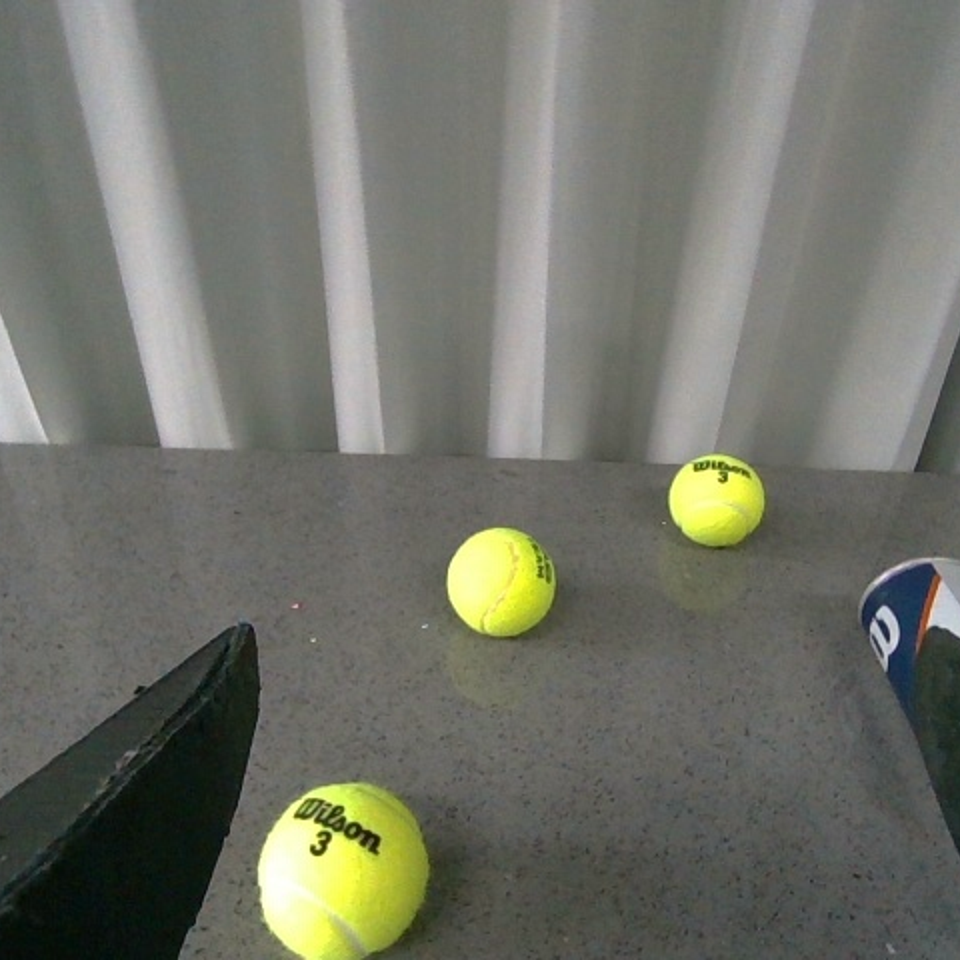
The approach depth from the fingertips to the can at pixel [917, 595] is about 0.252 meters.
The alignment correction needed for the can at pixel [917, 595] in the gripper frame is 0.205 meters to the right and 0.183 meters down.
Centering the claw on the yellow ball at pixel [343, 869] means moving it 0.070 meters to the left and 0.206 meters down.
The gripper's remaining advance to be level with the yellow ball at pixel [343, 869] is 0.112 meters.
